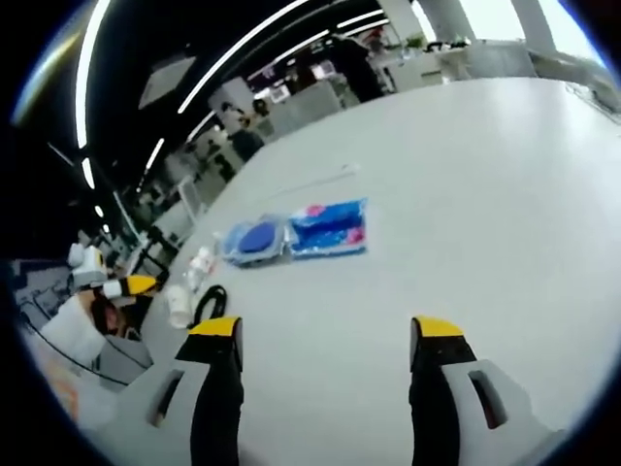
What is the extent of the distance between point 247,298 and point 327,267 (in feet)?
0.492

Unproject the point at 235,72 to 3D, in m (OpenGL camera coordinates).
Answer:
(-1.791, 3.255, -3.123)

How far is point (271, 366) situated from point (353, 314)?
0.125 metres

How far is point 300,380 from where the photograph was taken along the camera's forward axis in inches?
7.17

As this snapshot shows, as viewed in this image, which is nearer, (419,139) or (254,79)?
(419,139)

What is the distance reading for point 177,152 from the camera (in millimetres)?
3934

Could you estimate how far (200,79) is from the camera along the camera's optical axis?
9.726ft

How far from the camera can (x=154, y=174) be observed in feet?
12.280

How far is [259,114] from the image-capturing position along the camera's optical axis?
235.1 centimetres

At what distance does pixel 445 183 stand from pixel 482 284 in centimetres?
17.3

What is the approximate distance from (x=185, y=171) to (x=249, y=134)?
232.0cm

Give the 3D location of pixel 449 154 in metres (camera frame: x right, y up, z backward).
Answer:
(0.235, 0.132, -0.304)

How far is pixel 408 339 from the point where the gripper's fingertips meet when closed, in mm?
98

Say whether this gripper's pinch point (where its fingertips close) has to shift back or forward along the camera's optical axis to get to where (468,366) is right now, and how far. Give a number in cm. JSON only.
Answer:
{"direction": "back", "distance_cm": 7.7}

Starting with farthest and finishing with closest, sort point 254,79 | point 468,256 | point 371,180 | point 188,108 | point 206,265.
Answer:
point 188,108 > point 254,79 > point 206,265 > point 371,180 > point 468,256

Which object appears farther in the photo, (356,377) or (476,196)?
(476,196)

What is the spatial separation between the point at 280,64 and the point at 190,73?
6.445ft

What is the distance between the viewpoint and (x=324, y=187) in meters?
0.433

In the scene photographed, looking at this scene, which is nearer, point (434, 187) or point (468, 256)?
point (468, 256)

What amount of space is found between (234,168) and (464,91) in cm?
464.1

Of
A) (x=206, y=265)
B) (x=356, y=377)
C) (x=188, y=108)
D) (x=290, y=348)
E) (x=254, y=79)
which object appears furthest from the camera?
(x=188, y=108)

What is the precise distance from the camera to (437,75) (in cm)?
276.5

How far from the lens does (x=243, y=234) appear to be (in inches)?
17.95

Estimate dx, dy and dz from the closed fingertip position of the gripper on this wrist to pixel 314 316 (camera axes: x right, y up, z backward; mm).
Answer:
(-18, -54, -109)

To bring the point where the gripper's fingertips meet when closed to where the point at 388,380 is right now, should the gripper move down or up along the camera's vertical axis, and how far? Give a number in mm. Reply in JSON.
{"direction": "down", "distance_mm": 87}

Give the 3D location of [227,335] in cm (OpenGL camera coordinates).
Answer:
(-4.4, -5.1, -8.0)

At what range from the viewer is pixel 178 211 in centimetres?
189.0
